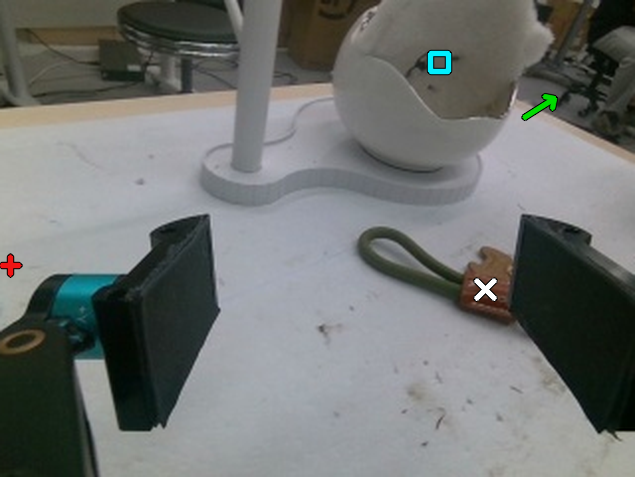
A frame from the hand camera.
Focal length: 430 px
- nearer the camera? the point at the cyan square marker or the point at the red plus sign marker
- the point at the red plus sign marker
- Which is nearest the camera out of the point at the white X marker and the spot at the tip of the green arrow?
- the point at the white X marker
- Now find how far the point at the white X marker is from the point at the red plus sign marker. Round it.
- around 0.24 metres
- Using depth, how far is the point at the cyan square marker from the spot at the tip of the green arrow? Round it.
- around 3.62 metres
